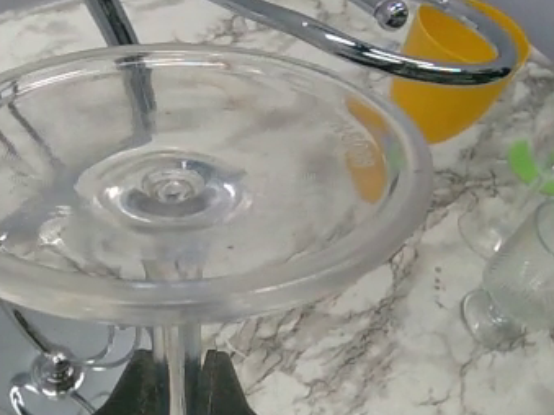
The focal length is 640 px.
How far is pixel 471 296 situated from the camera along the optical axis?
1.773 ft

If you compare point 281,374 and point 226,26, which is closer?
point 281,374

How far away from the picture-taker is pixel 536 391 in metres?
0.500

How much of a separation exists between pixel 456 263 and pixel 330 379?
0.174 meters

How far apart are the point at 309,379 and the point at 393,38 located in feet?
1.499

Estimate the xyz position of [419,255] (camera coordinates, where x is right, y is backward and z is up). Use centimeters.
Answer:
(12.0, -55.9, -4.2)

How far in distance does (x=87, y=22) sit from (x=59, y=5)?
37 millimetres

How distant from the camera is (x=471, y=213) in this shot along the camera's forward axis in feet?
2.005

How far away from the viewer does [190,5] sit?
711 mm

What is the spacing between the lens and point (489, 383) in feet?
1.616

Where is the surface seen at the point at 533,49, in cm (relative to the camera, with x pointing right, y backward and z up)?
(30.7, -83.0, 18.7)

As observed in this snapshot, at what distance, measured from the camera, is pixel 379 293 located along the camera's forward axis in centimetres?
52.2

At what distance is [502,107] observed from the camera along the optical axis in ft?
2.409

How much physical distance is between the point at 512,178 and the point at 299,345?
0.314 meters

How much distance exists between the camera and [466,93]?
473 mm

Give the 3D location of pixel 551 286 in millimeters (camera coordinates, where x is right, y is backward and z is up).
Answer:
(185, -448, -55)

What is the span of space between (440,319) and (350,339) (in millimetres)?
83

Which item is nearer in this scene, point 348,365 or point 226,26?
point 348,365

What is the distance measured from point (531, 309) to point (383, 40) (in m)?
0.394

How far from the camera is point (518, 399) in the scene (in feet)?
1.610
